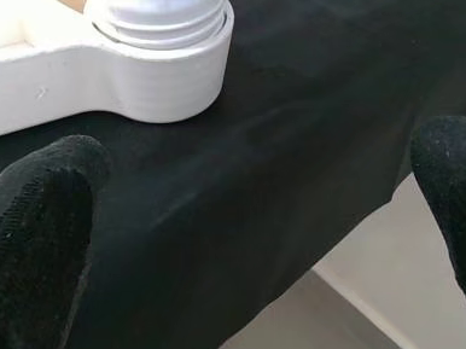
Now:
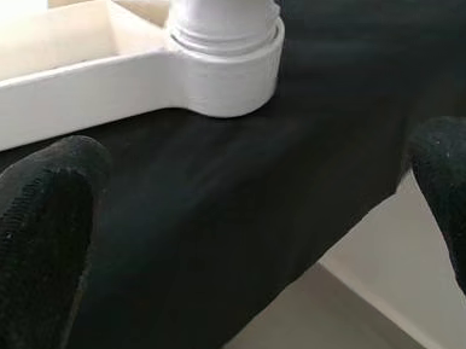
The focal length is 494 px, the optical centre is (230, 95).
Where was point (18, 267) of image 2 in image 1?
on the gripper
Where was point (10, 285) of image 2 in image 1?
on the gripper
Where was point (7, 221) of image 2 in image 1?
on the gripper
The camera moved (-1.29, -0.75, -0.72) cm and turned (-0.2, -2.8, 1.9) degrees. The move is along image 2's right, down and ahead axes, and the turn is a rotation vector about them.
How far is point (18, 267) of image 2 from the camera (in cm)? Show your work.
Same point in image 1: it moves with the camera, so can't triangulate
Depth by eye ~ 6.4 cm
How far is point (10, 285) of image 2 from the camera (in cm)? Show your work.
Same point in image 1: it moves with the camera, so can't triangulate
Depth by eye ~ 6.2 cm
